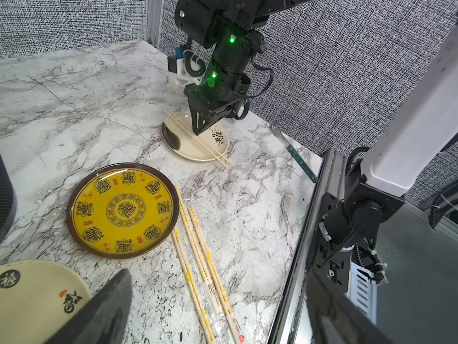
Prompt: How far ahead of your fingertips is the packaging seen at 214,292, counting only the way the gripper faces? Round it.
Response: 11 cm

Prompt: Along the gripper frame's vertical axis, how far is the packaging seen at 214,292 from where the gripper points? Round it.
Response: 18 cm down

